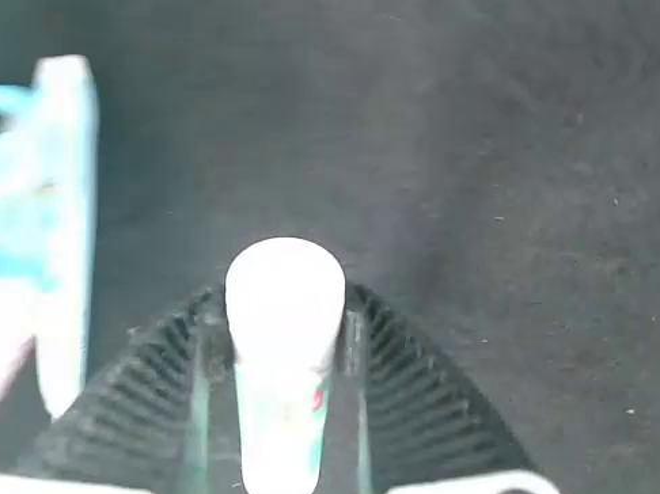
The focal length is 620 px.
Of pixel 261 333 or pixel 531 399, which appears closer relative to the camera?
pixel 261 333

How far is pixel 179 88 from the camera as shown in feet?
0.598

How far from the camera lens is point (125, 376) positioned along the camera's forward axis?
0.328ft

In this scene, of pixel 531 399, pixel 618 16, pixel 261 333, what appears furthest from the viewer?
pixel 531 399

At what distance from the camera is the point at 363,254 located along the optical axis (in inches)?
8.22

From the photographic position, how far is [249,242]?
0.208 m

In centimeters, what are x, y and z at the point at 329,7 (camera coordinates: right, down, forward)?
(0.0, -6.7, 16.9)

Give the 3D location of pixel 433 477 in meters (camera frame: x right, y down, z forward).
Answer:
(0.014, 0.031, 0.084)

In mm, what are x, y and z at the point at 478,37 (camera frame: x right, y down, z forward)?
(42, -59, 171)

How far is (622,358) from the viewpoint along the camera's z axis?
0.225 meters

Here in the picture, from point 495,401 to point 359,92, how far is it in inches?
5.10

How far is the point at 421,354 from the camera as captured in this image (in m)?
0.109

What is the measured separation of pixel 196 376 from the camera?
4.05 inches

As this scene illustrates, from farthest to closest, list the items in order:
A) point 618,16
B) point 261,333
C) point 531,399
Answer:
1. point 531,399
2. point 618,16
3. point 261,333

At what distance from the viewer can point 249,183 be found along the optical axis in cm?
19.7

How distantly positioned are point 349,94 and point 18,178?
10.6 cm

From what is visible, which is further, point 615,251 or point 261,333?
point 615,251

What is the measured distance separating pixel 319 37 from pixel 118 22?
58 mm

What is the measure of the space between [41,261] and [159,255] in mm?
38

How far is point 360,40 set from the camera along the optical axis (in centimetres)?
17.3

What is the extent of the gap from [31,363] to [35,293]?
0.132 feet

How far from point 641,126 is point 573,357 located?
8.7 centimetres

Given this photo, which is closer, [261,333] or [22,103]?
[261,333]
